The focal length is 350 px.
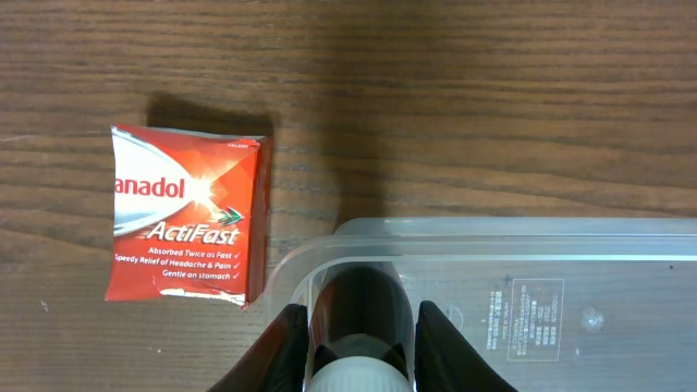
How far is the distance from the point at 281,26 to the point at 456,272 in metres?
0.165

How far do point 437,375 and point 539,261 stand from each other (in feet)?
0.521

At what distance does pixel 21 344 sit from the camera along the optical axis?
0.204m

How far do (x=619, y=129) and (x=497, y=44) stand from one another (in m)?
0.081

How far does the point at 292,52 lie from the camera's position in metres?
0.188

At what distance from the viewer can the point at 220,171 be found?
0.160 meters

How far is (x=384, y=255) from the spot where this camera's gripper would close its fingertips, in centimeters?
10.5

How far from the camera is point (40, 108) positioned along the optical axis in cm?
19.1

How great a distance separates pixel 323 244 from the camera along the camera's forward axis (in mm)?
197

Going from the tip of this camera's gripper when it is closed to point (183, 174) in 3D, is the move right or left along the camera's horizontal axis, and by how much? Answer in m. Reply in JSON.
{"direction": "left", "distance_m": 0.074}

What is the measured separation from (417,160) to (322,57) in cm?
7.5

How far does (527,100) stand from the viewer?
0.189 meters

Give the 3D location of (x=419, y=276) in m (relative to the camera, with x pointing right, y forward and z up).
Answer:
(0.039, 0.200, -0.045)

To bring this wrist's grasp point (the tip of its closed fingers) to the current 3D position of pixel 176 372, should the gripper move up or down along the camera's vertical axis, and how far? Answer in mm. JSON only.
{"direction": "down", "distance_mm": 70}

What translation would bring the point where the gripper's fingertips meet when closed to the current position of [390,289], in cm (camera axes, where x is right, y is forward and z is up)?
(1.3, 0.9, 0.7)

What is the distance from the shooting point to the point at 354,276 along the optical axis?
0.108m

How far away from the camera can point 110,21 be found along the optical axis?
18.7 centimetres

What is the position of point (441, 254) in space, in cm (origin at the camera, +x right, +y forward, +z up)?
(5.1, 19.9, -3.2)

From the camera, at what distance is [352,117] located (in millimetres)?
190

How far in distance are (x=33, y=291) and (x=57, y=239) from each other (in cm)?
3.5

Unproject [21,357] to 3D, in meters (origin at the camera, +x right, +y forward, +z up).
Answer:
(-0.193, 0.205, -0.094)

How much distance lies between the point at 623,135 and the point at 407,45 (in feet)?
0.417
